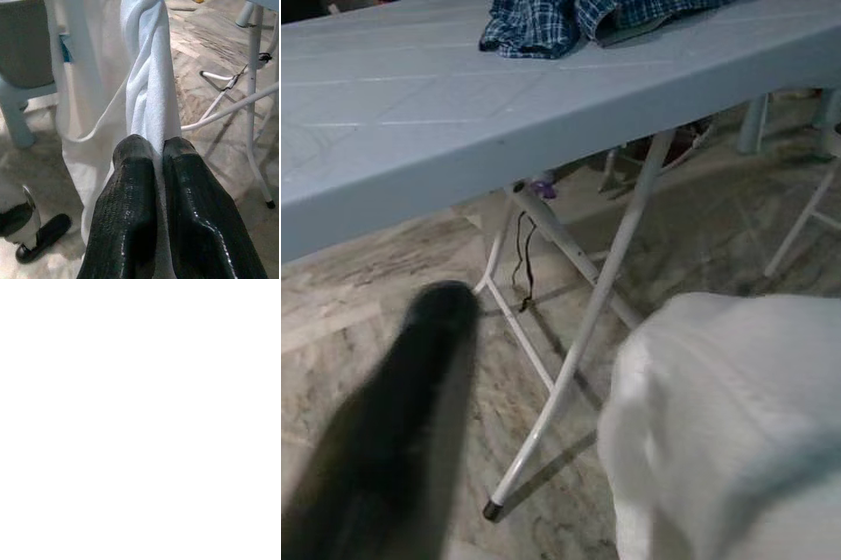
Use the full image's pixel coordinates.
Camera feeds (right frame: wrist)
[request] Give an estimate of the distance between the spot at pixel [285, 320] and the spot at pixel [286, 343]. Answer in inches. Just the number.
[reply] 4.1
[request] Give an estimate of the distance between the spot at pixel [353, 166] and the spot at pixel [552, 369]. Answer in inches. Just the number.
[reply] 32.6
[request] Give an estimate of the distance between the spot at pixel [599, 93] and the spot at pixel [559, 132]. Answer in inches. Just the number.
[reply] 1.9
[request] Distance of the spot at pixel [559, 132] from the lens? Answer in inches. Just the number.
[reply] 13.5
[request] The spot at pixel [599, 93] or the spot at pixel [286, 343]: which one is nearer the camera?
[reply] spot at pixel [599, 93]
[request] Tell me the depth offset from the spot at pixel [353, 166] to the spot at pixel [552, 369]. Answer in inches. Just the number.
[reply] 30.2
